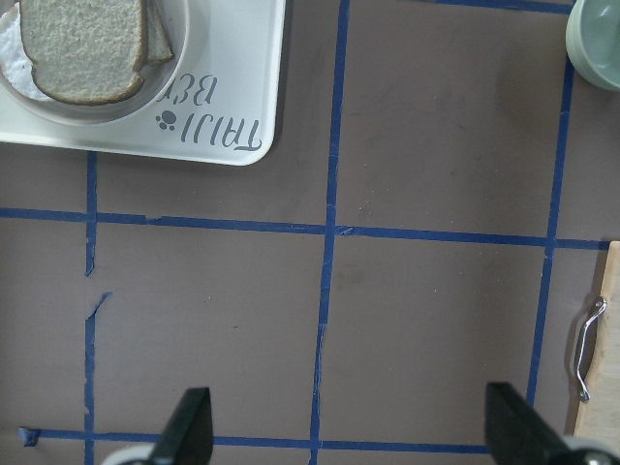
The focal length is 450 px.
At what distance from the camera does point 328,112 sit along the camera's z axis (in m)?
0.458

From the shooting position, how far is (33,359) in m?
0.472

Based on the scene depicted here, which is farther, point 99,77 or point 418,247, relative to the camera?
point 418,247

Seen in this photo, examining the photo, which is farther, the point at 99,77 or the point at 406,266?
the point at 406,266

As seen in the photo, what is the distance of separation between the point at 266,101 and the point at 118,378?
33.0 cm

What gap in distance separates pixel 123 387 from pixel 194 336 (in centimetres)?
9.4

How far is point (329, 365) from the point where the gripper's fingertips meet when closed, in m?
0.341

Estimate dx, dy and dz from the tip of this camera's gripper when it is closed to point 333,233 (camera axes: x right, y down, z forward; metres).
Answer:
(0.011, -0.056, 0.313)

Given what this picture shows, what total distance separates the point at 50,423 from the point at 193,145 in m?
0.337

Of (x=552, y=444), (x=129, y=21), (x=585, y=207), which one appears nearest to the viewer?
(x=552, y=444)

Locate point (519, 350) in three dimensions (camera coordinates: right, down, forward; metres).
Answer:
(0.228, 0.129, 0.495)

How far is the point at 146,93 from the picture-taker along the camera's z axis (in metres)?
0.437

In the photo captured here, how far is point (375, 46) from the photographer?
45.2 centimetres

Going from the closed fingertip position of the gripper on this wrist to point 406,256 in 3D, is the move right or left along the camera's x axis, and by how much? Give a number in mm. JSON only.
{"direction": "right", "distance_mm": 88}

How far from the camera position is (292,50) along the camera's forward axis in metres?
0.450

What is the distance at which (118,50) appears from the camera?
40.8 cm

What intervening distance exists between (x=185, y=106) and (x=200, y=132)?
2.9cm

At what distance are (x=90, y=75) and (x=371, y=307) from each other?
0.354 m

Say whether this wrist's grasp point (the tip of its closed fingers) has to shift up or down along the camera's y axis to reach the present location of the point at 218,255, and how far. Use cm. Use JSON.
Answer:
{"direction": "up", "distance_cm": 3.4}

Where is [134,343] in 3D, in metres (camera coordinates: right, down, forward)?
(-0.187, 0.117, 0.475)

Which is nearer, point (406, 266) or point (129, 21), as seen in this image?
point (129, 21)

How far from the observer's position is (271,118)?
0.450 m

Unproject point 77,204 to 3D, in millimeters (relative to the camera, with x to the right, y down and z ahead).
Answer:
(-239, -28, 458)

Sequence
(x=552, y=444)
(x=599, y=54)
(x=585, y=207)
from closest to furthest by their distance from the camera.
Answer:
(x=552, y=444), (x=599, y=54), (x=585, y=207)

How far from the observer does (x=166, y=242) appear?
46.6cm

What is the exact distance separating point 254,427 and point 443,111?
39.3 centimetres

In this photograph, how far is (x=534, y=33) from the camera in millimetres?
456
